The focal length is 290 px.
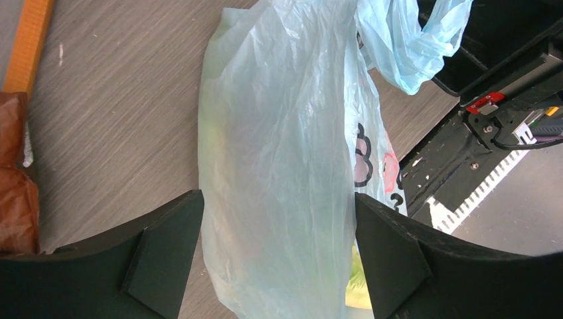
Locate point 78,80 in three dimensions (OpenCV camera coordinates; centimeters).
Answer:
(-22.7, -8.9, 31.7)

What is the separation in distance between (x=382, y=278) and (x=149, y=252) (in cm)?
8.1

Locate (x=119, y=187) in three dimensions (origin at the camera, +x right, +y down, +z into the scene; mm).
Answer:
(-191, 32, 336)

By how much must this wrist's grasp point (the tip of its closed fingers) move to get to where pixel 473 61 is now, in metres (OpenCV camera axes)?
(0.111, -0.074, 0.011)

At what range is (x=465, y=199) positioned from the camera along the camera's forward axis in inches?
16.42

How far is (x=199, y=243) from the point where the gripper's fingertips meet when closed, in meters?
0.24

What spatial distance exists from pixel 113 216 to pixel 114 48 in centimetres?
19.4

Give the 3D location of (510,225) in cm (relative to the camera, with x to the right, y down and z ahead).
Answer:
(35.1, 10.0, 43.5)

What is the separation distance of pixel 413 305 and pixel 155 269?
80 millimetres

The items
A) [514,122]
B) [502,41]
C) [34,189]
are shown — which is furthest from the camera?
[514,122]

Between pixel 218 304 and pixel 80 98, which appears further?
pixel 218 304

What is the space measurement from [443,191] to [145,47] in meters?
0.43

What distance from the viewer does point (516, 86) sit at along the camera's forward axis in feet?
0.49

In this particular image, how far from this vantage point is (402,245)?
3.43 inches

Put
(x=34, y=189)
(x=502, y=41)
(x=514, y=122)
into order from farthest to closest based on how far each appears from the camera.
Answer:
(x=514, y=122)
(x=34, y=189)
(x=502, y=41)

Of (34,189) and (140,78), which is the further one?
(140,78)

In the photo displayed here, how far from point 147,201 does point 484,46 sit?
0.35m

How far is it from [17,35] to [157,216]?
317 millimetres

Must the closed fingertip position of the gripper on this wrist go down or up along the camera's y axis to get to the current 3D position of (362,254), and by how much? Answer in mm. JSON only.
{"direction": "down", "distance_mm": 24}

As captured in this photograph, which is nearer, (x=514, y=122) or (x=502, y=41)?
(x=502, y=41)

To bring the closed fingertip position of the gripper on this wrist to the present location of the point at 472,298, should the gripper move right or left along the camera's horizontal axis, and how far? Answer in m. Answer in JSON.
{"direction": "right", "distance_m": 0.042}

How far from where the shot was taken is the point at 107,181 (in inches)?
13.12

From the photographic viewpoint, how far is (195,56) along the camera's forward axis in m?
0.34

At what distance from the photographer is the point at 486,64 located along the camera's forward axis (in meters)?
0.16

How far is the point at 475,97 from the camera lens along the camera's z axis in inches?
6.45

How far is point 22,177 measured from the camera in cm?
27.2

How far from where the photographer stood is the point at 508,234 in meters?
0.44
